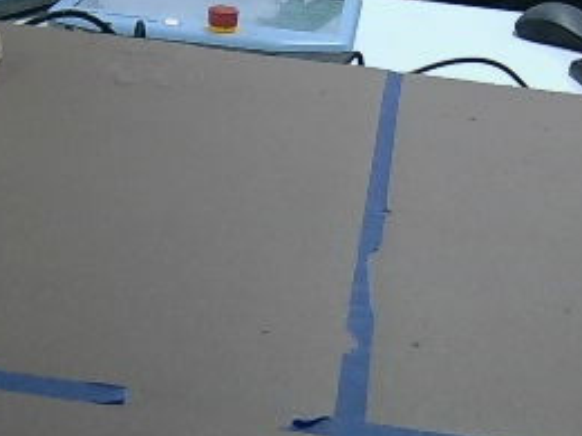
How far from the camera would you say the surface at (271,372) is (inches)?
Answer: About 13.7 inches
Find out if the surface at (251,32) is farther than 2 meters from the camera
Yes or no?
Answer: No
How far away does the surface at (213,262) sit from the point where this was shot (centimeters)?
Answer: About 41.6 centimeters
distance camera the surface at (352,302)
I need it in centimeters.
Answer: About 39.7 centimeters
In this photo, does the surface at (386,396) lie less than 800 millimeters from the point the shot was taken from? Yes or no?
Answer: Yes
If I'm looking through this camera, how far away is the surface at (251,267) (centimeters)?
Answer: About 41.6 centimeters
